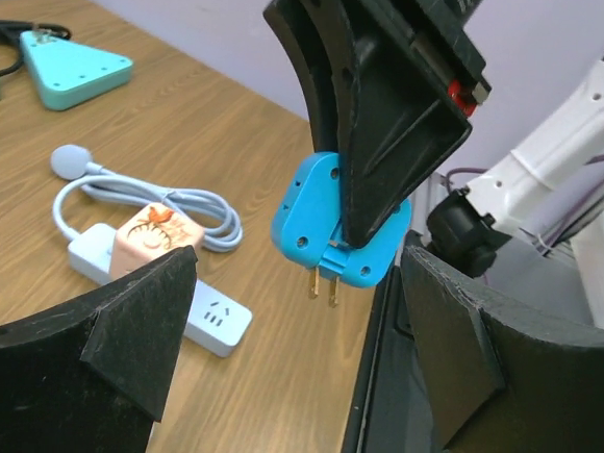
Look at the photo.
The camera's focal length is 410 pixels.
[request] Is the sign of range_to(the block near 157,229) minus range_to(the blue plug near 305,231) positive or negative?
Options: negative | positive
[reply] positive
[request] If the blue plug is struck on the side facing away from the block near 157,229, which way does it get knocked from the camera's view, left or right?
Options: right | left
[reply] left
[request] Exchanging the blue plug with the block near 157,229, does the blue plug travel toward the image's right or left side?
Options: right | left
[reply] left
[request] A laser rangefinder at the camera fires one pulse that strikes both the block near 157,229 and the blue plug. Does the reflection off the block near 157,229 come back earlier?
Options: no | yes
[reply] no
